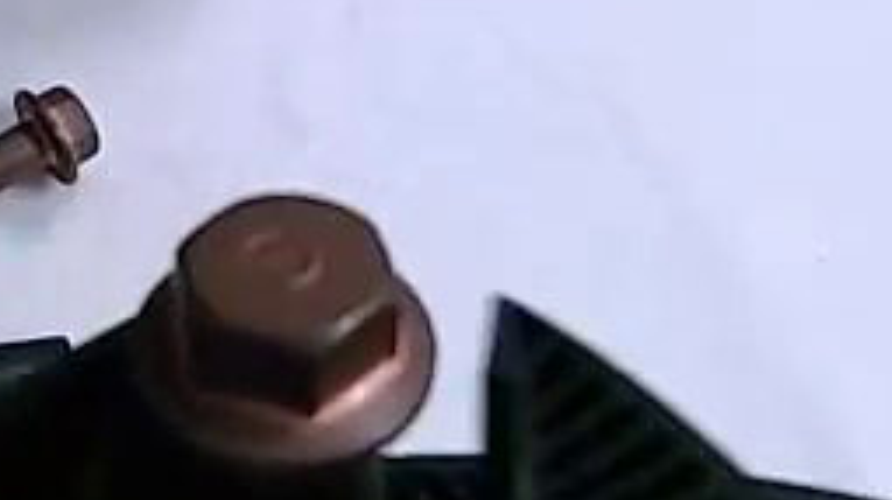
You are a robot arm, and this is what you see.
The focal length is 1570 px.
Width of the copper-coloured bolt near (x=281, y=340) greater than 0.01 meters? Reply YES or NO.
YES

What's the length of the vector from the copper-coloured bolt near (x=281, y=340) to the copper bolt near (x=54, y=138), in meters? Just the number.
0.203

